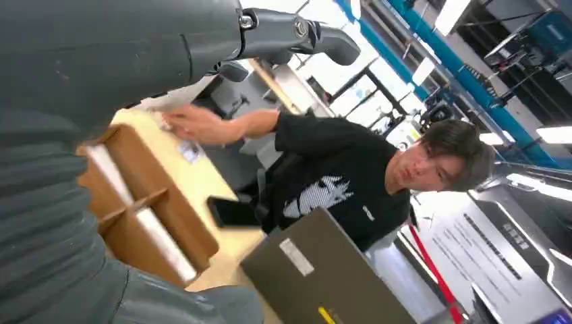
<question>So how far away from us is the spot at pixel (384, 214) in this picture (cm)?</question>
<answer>around 79.4cm</answer>
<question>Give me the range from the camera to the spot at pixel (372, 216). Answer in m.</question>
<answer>around 0.795m</answer>
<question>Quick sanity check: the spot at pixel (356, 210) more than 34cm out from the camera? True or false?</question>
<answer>true</answer>
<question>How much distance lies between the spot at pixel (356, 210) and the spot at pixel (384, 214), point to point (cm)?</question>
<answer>around 7.7cm</answer>
